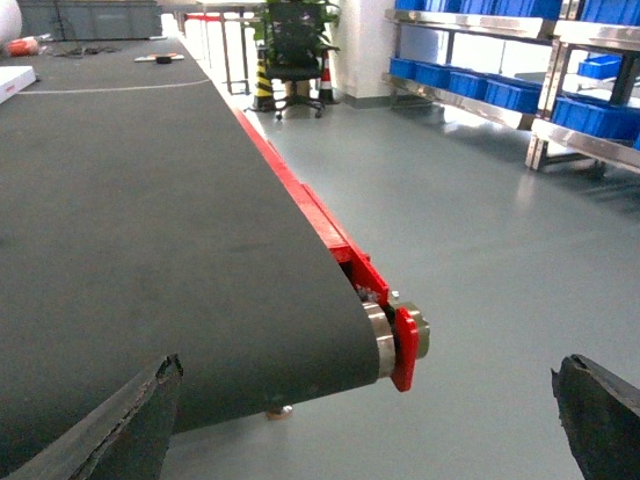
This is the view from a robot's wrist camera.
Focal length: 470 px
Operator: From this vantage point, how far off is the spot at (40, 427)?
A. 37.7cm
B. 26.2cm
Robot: A
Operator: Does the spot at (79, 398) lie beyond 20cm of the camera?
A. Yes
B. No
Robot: A
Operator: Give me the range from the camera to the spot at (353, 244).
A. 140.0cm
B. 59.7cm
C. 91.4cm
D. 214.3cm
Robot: B
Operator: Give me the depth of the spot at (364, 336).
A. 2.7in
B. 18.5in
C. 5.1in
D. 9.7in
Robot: B
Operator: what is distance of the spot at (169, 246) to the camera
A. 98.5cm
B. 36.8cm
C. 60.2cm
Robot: C
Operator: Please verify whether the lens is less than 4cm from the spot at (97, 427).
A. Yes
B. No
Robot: B
